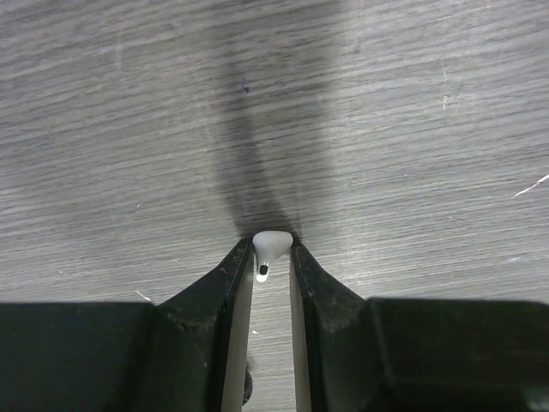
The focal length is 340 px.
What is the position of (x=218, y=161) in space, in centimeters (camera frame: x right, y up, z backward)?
(-2.0, 1.6, -12.0)

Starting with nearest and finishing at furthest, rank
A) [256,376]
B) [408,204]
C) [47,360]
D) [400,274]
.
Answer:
[47,360] < [408,204] < [400,274] < [256,376]

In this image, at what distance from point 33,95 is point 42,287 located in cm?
11.0

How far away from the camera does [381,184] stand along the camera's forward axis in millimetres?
126

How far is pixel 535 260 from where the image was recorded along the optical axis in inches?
6.09

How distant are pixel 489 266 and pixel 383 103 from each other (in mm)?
105

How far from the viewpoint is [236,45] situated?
9.4cm

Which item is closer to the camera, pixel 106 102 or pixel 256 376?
pixel 106 102

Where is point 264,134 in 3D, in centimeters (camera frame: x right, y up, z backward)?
(-0.3, 2.4, -11.3)

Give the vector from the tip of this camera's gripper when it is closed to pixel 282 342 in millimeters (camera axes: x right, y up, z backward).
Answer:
(7, -65, -56)

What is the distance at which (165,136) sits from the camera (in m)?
0.11

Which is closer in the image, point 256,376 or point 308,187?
point 308,187

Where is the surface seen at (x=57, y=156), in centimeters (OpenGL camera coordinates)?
(-7.7, 1.8, -11.8)

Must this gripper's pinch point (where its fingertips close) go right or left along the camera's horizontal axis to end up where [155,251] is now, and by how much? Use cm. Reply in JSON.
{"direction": "left", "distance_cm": 5.1}

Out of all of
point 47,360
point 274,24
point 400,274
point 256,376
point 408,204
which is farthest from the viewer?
point 256,376

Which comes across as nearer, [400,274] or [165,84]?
[165,84]

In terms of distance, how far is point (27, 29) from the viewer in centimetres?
9.2

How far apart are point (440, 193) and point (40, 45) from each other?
0.461ft

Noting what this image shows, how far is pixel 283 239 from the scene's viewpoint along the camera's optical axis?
14.1 centimetres

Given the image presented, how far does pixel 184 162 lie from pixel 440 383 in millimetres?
106

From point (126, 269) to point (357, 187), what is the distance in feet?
0.37

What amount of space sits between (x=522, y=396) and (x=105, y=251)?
6.18 inches

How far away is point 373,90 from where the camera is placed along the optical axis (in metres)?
0.10

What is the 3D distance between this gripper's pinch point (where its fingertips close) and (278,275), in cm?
2.0

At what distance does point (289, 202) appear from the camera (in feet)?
0.43

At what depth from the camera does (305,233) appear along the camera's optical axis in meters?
0.14

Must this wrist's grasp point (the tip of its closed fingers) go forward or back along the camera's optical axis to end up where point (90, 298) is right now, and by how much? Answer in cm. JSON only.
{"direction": "forward", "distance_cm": 2.7}
